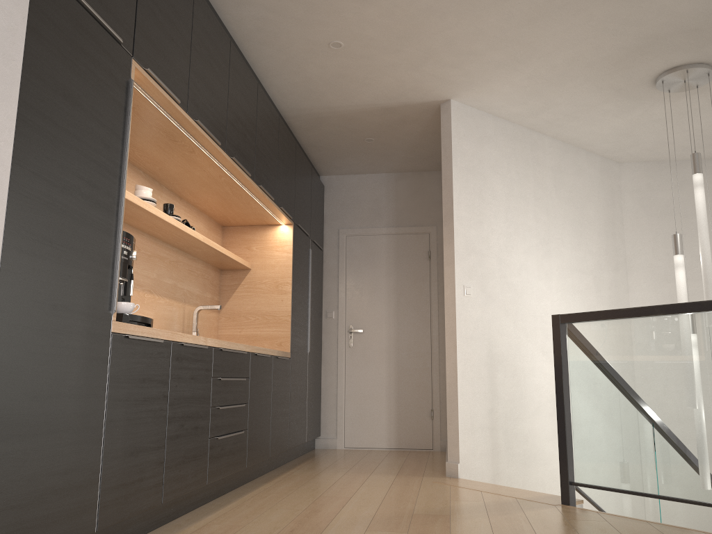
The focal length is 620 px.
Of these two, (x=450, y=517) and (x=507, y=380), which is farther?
(x=507, y=380)

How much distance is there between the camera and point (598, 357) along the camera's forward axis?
3.20 meters

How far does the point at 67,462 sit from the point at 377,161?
4.40 metres

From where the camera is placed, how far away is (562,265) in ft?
16.8

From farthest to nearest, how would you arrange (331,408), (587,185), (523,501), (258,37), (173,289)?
(331,408) → (587,185) → (173,289) → (258,37) → (523,501)

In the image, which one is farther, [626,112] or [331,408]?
[331,408]

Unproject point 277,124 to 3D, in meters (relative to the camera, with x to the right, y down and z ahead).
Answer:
(-0.58, -1.05, 4.56)

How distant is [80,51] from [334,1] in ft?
5.60

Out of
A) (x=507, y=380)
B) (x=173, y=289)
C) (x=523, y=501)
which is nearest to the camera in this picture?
(x=523, y=501)

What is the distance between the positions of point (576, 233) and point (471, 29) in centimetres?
233

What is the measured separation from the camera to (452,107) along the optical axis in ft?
15.1

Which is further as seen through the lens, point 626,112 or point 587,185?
point 587,185

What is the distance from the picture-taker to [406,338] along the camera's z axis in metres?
5.90

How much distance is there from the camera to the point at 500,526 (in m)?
2.76

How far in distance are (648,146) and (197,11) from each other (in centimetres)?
415

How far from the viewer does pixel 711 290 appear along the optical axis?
3.79 meters

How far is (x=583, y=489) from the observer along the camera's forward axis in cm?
333

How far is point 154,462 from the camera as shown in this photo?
8.40ft

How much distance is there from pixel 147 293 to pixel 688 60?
3764mm

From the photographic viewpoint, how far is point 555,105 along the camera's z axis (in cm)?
468

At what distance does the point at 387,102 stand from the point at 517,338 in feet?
6.67

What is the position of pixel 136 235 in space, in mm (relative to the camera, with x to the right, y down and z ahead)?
(-1298, -187, 3648)

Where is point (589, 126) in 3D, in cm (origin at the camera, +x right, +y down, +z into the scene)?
(192, -115, 507)
